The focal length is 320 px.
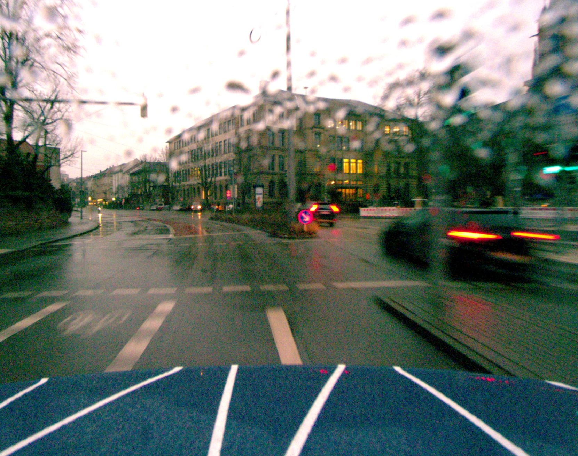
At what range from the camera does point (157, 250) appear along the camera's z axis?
11648 millimetres

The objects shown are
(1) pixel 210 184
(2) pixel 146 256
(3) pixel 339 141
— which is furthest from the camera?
(3) pixel 339 141

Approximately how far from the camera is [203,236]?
55.2ft

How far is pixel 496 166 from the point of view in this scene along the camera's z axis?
2082 inches

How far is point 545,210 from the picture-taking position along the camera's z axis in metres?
32.2

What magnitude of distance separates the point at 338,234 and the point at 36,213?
1926cm

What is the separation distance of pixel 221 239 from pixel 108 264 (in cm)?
604

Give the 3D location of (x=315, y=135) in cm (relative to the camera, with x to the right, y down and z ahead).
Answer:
(451, -1729, 5963)

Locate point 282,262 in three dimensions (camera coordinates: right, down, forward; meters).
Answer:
(-0.27, 0.98, 9.24)

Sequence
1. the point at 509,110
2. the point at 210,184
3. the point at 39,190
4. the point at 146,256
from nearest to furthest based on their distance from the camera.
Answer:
the point at 146,256 < the point at 39,190 < the point at 509,110 < the point at 210,184

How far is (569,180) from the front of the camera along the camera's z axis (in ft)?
64.2

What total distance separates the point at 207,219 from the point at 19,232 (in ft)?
57.0

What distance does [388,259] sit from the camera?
9.88 metres

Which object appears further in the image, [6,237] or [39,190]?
[39,190]

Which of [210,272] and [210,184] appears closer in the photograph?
[210,272]

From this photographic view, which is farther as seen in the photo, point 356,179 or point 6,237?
point 356,179

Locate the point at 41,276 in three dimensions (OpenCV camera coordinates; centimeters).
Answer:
(-641, 128, 734)

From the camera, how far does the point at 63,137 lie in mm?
28078

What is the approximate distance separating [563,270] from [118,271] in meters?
9.03

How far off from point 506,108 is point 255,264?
5351 cm

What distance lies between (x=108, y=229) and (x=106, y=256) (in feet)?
48.8

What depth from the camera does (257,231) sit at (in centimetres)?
1881

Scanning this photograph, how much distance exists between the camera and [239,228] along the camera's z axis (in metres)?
20.9
